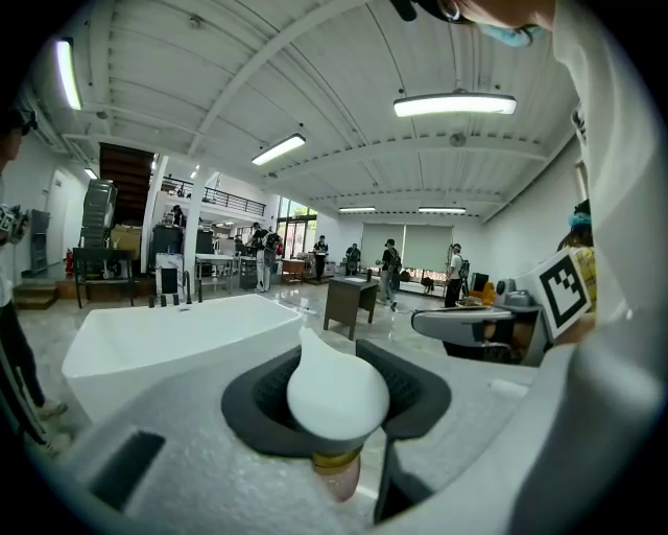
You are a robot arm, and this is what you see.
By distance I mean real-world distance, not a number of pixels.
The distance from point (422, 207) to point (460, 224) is 2.23 m.
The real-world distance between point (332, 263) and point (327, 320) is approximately 4.29 m.
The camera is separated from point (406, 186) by 3.43 m.
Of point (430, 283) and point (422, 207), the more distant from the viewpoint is point (430, 283).
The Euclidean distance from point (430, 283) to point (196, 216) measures 6.86 m.
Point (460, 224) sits 4.55 m from the camera.
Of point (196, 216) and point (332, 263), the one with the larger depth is point (332, 263).
